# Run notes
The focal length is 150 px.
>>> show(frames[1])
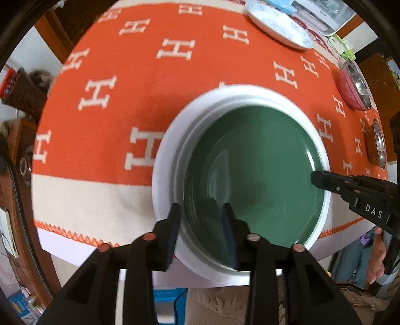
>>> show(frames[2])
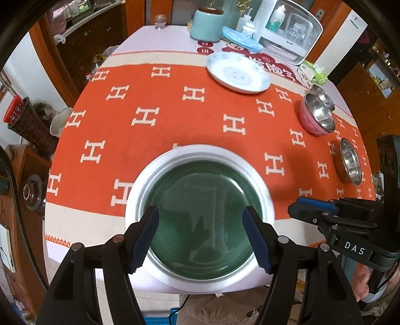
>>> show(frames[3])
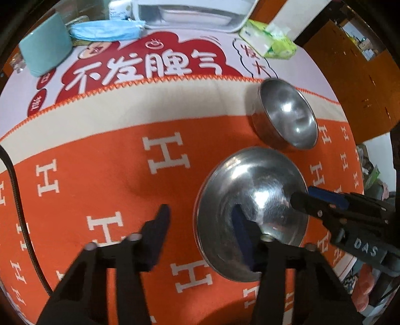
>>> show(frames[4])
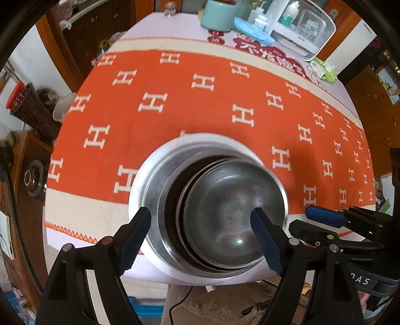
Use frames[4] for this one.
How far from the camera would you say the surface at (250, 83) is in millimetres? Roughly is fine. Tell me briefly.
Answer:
About 309 mm from the camera.
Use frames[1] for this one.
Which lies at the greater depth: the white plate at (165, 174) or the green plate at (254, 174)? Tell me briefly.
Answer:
The green plate, by depth.
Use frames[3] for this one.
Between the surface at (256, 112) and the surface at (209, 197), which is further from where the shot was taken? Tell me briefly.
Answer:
The surface at (256, 112) is more distant.
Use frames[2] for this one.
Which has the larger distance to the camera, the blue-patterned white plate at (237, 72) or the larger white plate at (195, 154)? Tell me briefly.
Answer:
The blue-patterned white plate, it's more distant.
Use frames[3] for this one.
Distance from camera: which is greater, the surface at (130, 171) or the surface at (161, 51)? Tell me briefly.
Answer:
The surface at (161, 51), by depth.
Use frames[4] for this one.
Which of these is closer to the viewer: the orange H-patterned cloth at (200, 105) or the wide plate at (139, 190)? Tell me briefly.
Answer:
Should be the wide plate.
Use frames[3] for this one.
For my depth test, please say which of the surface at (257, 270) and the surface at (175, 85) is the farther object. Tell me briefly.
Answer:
I'd go with the surface at (175, 85).
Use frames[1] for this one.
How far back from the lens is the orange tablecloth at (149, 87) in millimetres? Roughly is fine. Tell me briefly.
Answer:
Estimated at 151 mm.
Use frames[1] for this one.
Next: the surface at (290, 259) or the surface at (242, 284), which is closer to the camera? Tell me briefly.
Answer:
The surface at (290, 259) is closer to the camera.
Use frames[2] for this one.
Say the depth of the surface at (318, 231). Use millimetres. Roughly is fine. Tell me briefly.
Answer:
The surface at (318, 231) sits about 246 mm away.
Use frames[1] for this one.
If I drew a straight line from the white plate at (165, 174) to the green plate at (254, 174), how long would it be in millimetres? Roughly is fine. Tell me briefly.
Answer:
Around 89 mm, point to point.
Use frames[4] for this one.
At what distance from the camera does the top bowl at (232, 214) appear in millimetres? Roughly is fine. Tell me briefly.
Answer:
Estimated at 149 mm.
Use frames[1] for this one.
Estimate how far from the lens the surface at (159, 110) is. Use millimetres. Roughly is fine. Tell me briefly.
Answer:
Depth: 151 mm.
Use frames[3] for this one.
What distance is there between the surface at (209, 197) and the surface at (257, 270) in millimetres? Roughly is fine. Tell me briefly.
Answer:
Around 61 mm, point to point.
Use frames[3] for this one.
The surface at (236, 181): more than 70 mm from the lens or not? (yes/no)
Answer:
Yes
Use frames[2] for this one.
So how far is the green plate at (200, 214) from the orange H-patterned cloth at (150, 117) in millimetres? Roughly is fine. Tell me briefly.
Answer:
I'd say 195 mm.
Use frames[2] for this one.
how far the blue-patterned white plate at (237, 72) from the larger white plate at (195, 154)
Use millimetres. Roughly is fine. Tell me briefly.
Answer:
289 mm or so.
